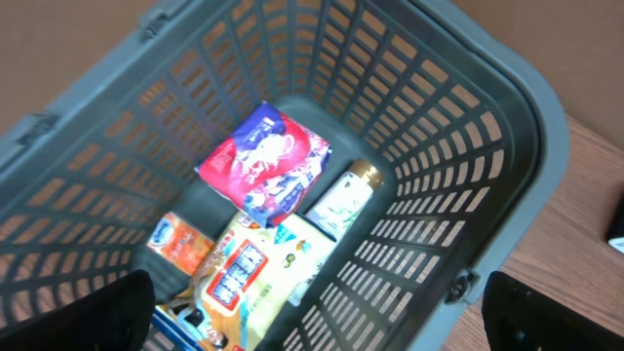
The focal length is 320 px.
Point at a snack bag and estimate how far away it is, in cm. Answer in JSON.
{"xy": [263, 169], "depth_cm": 39.1}
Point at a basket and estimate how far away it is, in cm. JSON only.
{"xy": [386, 72], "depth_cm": 32.9}
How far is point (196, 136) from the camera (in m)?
0.36
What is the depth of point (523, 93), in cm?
23.9
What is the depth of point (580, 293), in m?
0.50
